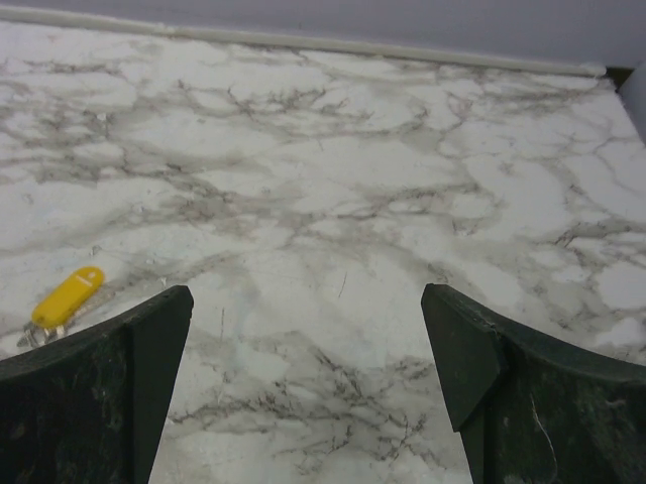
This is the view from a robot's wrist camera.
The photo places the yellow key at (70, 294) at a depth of 25.4 cm.
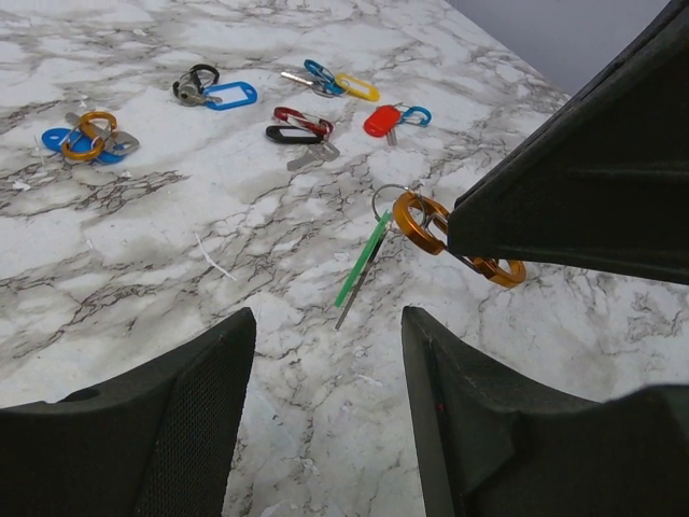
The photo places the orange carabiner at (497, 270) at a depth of 12.5 cm.
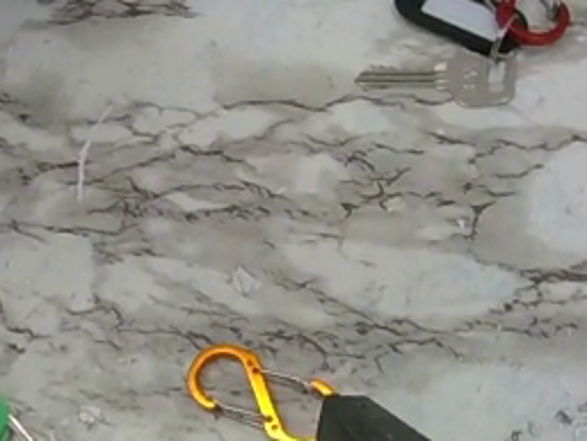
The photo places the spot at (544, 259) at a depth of 29.4 cm.
